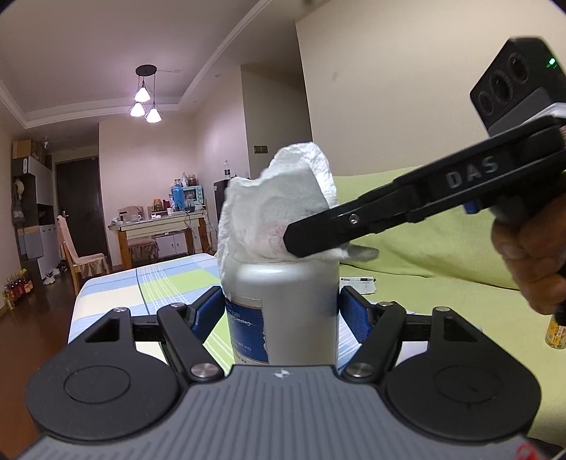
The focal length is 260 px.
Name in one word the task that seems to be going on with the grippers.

Grasping

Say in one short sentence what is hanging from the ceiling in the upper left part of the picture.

It is a pendant light with several hanging lamps.

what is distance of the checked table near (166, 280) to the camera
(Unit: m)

It's about 0.61 meters away.

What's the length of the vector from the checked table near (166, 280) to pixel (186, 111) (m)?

Around 4.40 meters.

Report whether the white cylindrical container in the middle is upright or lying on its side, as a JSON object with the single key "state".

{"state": "upright"}

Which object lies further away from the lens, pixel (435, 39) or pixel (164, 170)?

I think pixel (164, 170).

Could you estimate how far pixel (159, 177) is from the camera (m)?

Pixel (159, 177) sits about 4.20 meters away.

